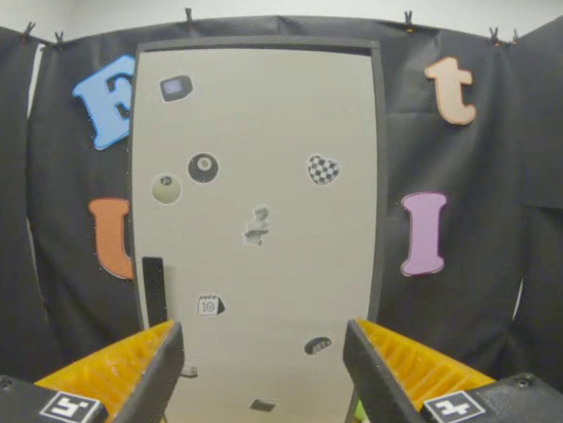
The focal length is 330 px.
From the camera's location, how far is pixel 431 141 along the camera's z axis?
960 mm

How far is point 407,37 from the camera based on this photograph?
946mm

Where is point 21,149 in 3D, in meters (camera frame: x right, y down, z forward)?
(-0.909, -0.249, 0.900)

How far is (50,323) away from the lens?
0.960 meters

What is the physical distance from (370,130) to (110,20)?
127.0 cm

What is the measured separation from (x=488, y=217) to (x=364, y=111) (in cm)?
78.2

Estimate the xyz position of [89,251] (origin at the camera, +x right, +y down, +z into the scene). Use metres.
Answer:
(-0.636, 0.157, 0.975)

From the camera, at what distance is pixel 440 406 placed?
7.3 cm

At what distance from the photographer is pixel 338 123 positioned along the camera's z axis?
447 mm

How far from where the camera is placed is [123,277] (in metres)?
0.979

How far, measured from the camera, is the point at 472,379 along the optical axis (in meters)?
0.087

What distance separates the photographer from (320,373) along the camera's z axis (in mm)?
498

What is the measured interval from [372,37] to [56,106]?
1.154m

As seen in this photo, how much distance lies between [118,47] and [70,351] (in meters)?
1.303

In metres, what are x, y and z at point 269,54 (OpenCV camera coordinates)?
(-0.013, -0.258, 0.433)

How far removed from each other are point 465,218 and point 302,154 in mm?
780

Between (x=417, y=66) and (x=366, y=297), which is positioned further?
(x=417, y=66)

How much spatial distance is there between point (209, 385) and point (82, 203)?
2.711ft

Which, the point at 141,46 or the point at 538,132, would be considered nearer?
the point at 141,46

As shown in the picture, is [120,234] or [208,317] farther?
[120,234]

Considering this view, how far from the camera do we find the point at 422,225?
0.983 meters
